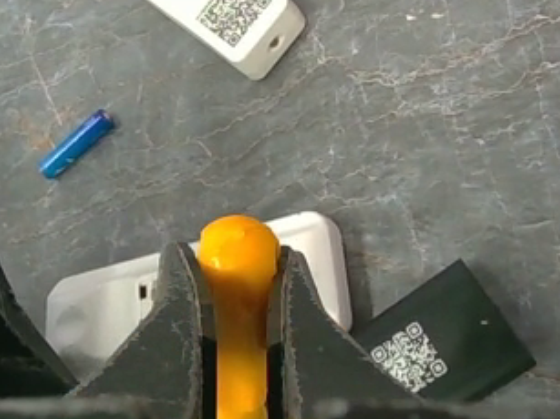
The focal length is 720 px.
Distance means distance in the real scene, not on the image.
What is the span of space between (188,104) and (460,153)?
0.126 metres

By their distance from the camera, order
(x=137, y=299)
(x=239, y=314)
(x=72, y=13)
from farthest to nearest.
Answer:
(x=72, y=13) > (x=137, y=299) > (x=239, y=314)

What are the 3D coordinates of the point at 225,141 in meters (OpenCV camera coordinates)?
(-0.023, -0.029, 0.303)

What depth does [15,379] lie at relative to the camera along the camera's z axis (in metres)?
0.246

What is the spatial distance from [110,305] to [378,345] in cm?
10.7

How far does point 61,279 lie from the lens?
32.3 centimetres

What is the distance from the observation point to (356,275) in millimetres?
258

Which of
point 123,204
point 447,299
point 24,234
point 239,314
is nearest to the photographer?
point 239,314

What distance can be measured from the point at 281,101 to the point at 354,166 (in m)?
0.047

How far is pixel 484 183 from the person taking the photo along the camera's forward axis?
0.810 feet

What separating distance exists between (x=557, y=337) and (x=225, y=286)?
0.449 ft

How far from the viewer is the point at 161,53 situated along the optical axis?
1.103 ft

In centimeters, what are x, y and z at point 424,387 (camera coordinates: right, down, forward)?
(4.4, 5.4, 22.1)

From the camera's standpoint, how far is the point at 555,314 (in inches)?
8.83

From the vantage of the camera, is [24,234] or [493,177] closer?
[493,177]

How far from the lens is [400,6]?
28.3 cm

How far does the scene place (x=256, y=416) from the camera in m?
0.145

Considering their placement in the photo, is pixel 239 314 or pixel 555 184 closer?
pixel 239 314

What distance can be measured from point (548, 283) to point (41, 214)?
0.231 metres

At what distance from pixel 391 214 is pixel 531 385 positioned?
74 mm

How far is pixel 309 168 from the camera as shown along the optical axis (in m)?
0.280

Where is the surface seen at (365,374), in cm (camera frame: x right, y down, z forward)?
(1.1, 2.1, 9.0)

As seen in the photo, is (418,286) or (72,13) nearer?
(418,286)
